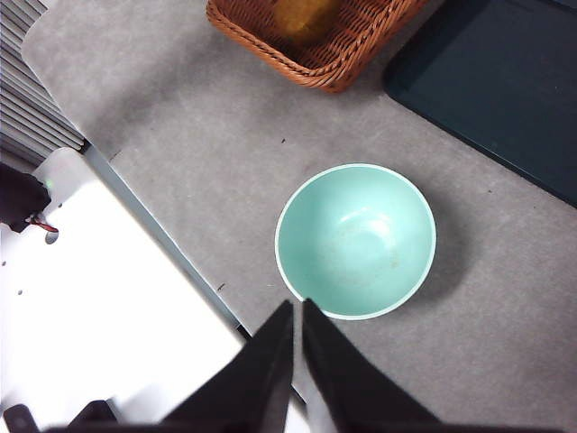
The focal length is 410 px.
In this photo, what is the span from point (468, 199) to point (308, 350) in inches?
10.96

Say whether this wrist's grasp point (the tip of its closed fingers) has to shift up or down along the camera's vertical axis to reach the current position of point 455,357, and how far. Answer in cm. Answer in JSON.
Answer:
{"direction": "down", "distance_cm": 7.5}

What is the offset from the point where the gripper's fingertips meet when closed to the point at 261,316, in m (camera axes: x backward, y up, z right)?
(-0.235, -0.059, -0.031)

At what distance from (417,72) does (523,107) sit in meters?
0.098

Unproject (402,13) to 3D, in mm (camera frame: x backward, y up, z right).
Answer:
(-350, 173, 92)

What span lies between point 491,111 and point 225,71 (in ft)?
0.940

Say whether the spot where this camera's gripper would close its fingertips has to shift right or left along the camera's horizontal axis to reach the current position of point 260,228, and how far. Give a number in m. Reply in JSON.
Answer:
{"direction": "left", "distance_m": 0.035}

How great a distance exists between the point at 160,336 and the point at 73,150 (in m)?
0.275

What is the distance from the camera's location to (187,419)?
0.067m

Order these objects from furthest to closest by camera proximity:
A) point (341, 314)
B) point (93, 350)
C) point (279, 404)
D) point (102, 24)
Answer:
point (102, 24) > point (93, 350) > point (341, 314) > point (279, 404)

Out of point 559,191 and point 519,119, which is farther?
point 519,119

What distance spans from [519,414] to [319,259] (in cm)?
17.8

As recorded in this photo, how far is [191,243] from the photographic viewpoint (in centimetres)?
40.5

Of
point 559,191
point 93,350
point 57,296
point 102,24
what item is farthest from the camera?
point 102,24

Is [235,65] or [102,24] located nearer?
[235,65]

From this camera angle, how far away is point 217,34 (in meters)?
0.495

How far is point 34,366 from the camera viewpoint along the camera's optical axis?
411mm

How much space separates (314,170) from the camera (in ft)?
1.287

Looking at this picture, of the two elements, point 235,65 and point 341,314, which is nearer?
point 341,314

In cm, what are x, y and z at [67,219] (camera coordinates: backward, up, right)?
(-46.6, -0.5, -26.0)

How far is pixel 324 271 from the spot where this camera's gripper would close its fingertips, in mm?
219

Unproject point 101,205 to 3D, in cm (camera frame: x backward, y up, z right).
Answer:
(-45.8, 1.1, -21.8)

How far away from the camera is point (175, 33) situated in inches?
20.40

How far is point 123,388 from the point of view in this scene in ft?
1.223

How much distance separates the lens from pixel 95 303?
0.415m

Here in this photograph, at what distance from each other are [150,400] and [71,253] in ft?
0.624

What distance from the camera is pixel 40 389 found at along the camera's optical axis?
0.400 m
